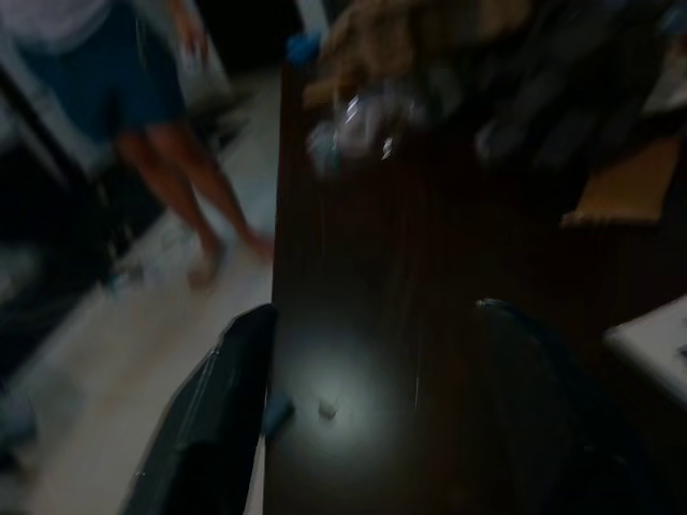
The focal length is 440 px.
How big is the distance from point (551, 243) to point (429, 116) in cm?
18.5

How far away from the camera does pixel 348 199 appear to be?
1.239 feet

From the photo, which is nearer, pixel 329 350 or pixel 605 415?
pixel 605 415

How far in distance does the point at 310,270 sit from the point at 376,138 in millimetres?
179

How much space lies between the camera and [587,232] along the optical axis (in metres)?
0.263

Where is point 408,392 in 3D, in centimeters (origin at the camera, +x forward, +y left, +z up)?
(21.5, -3.2, -7.0)

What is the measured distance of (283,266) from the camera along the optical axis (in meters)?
0.325

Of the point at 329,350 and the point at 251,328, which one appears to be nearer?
the point at 251,328

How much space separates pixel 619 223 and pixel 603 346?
95 millimetres

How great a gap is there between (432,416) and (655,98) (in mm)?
255

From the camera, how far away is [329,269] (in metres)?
0.310

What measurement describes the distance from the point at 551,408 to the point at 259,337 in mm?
56

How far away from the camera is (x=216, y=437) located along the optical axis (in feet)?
0.224

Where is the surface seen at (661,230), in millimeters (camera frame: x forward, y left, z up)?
(248, -181, 12)

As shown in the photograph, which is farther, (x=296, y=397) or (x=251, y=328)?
(x=296, y=397)

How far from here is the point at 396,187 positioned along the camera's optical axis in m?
0.372

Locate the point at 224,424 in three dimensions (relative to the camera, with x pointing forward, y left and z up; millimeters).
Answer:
(71, 20, -28)

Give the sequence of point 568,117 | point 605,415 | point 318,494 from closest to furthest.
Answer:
point 605,415, point 318,494, point 568,117

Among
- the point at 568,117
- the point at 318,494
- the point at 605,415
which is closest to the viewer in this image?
the point at 605,415

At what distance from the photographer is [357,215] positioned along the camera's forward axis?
35.5cm

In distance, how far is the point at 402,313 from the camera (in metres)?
0.257

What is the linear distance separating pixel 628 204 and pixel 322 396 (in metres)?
0.219

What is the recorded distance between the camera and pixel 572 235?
0.265 meters
